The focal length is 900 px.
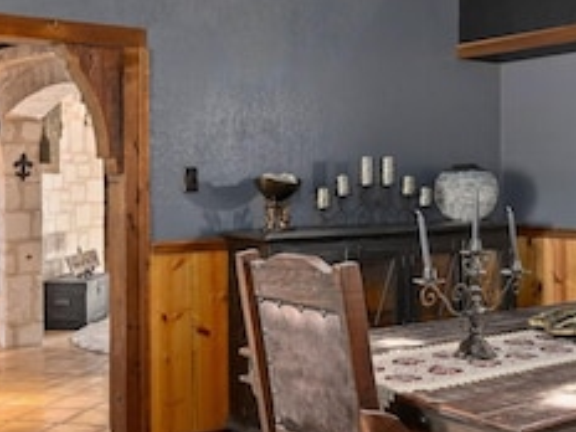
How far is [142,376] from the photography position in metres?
4.30

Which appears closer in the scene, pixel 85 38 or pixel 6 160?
pixel 85 38

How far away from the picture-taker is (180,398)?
4396mm

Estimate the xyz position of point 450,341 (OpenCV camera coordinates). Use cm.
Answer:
(51, 39, 277)

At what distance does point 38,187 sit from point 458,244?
4084 millimetres

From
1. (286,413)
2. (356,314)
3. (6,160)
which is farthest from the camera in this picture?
(6,160)

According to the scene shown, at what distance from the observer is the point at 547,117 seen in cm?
533

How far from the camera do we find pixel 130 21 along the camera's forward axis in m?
4.25

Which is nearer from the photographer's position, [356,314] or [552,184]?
[356,314]

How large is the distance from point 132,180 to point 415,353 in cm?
206

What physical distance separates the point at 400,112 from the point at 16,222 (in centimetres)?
357

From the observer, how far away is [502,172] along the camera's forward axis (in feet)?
18.3

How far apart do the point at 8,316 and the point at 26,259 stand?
0.46m

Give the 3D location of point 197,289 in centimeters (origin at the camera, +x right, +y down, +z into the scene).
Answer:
(-43, 35, 445)

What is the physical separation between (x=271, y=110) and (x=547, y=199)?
1.85 meters

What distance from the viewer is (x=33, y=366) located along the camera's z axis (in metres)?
6.41

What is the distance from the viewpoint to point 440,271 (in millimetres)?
4588

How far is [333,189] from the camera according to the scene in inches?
191

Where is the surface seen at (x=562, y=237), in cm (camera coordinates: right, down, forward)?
(163, 13, 522)

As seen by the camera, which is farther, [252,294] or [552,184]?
[552,184]

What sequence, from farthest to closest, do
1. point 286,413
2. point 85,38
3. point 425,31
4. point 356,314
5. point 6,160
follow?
1. point 6,160
2. point 425,31
3. point 85,38
4. point 286,413
5. point 356,314

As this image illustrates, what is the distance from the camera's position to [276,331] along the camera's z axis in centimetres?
236

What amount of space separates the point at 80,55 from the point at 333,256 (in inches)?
58.3
